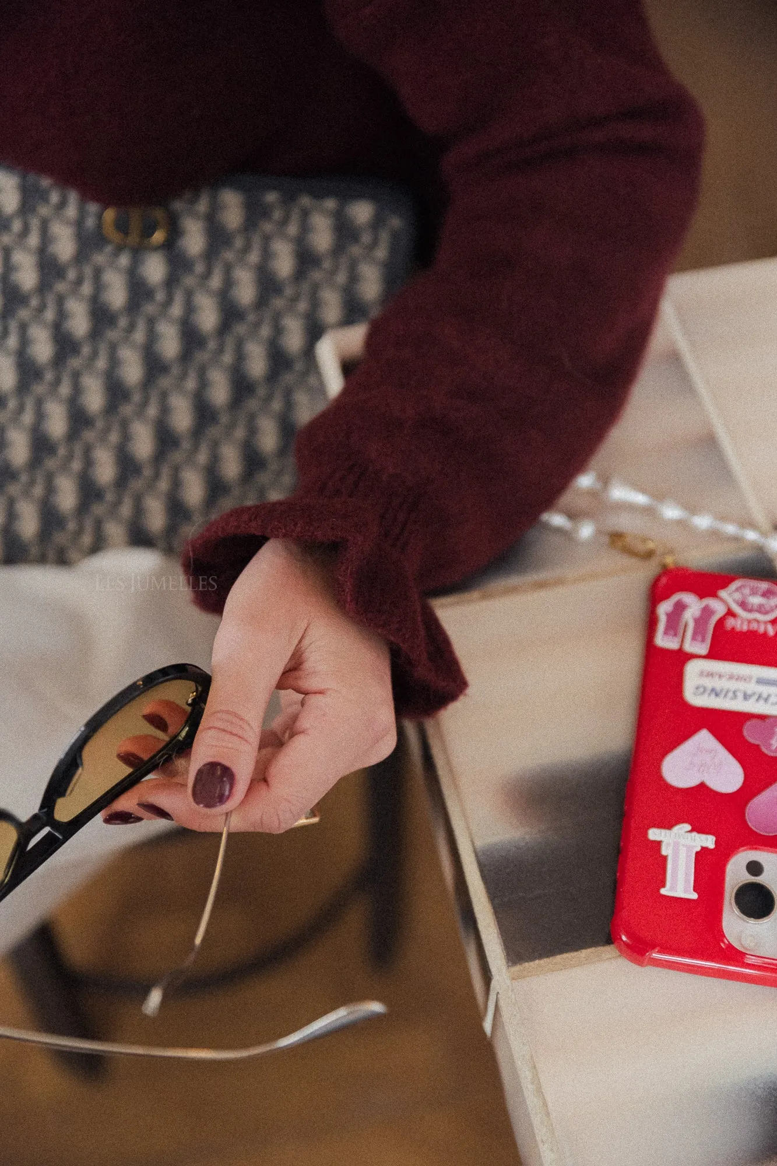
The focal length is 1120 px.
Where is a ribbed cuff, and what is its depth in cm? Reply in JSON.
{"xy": [357, 573], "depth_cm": 43.4}
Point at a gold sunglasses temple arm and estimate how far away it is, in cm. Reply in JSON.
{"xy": [189, 959], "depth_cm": 62.1}
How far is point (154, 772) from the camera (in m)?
0.418
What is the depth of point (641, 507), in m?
0.547
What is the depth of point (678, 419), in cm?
56.9
